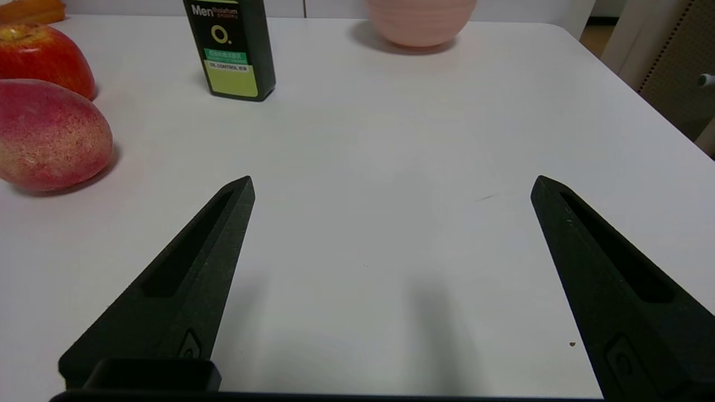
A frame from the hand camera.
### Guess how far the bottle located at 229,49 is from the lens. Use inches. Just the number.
13.1

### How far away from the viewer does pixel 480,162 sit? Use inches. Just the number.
11.6

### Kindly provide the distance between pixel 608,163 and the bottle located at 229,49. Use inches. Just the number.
13.6

